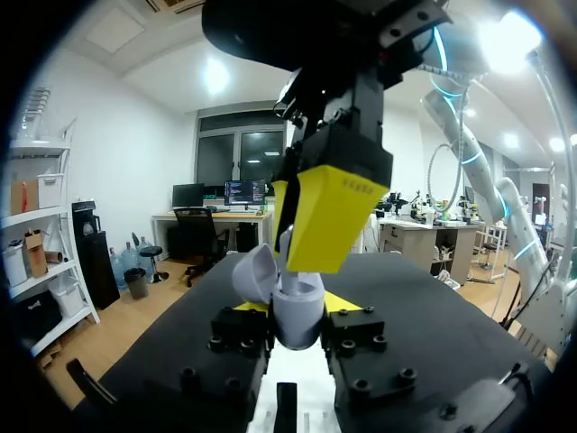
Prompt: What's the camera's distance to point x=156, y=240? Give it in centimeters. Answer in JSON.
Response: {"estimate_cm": 214.8}

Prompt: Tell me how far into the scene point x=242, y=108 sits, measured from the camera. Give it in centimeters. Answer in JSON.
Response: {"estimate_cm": 263.9}

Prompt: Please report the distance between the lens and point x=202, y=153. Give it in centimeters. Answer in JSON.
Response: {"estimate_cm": 289.4}

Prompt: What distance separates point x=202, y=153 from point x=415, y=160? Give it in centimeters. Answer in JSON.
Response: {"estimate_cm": 355.9}

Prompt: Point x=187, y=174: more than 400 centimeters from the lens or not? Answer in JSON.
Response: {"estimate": false}

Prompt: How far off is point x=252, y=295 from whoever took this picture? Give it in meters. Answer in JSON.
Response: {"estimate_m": 0.091}

